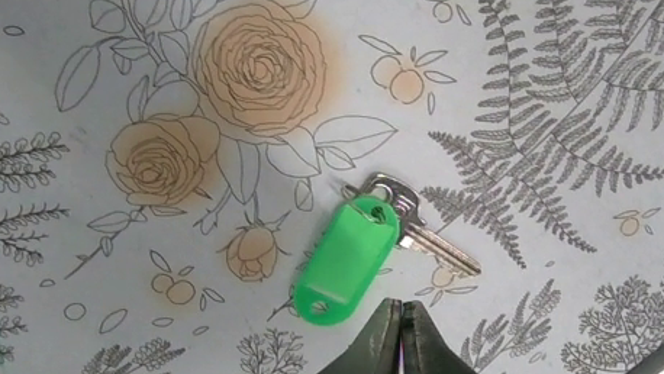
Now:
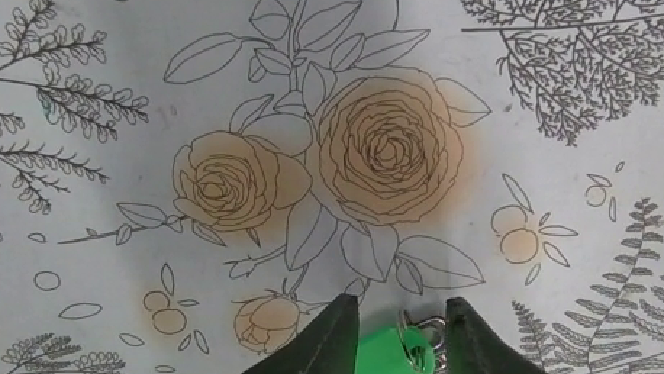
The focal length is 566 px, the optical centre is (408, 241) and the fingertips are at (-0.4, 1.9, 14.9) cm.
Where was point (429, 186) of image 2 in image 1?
[308, 78]
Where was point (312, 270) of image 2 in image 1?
[261, 194]
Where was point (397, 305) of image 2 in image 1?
[340, 185]
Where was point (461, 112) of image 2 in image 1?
[297, 5]
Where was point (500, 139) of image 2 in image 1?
[340, 9]
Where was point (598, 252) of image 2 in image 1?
[472, 57]
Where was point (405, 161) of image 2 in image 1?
[278, 70]
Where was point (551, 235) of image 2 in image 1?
[427, 63]
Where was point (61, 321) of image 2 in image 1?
[104, 335]
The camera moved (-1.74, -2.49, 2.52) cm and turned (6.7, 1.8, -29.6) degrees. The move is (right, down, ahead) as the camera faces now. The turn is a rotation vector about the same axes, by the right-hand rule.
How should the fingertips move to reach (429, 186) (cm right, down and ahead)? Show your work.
Same point in image 1: (308, 78)
Lens distortion: small
Corrected for the turn = (308, 78) rotated by (-6.7, -1.8, 29.6) degrees = (369, 113)
Parallax in y = 113 - 186 = -73 px
Pixels from centre = 113 - 241 = -128 px
Depth = (focal length * move down - pixels from centre * move ahead) / parallax = (566 * (-2.49) - (-128) * 2.52) / (-73) = (-1409.34 - (-322.56)) / (-73) = -1086.78 / (-73) = 14.9 cm
Right of the camera = (x - centre x) * depth / focal length = (429 - 408) * 14.9 / 566 = 0.6 cm
Down from the camera = (y - centre y) * depth / focal length = (186 - 241) * 14.9 / 566 = -1.4 cm
From the fingertips = (right, down, depth) - fingertips = (0.6, -1.4, 14.9) - (-0.4, 1.9, 14.9) = (1.0, -3.3, 0.0) cm
Between the fingers? no
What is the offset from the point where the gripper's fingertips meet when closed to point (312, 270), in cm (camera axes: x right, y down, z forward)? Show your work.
Same point in image 1: (261, 194)
Lens distortion: small
Corrected for the turn = (261, 194) rotated by (-6.7, -1.8, 29.6) degrees = (270, 187)
Parallax in y = 187 - 270 = -83 px
Pixels from centre = 187 - 241 = -54 px
Depth = (focal length * move down - pixels from centre * move ahead) / parallax = (566 * (-2.49) - (-54) * 2.52) / (-83) = (-1409.34 - (-136.08)) / (-83) = -1273.26 / (-83) = 15.3 cm
Right of the camera = (x - centre x) * depth / focal length = (312 - 408) * 15.3 / 566 = -2.6 cm
Down from the camera = (y - centre y) * depth / focal length = (270 - 241) * 15.3 / 566 = 0.8 cm
From the fingertips = (right, down, depth) - fingertips = (-2.6, 0.8, 15.3) - (-0.4, 1.9, 14.9) = (-2.2, -1.1, 0.4) cm
Between the fingers? maybe
